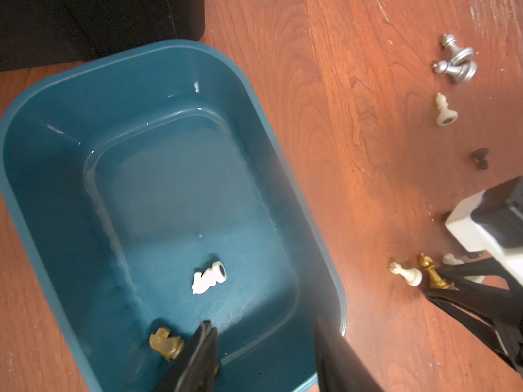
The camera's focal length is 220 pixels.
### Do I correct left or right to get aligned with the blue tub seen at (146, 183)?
I'm going with left.

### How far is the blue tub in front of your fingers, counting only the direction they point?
The blue tub is 124 millimeters ahead.

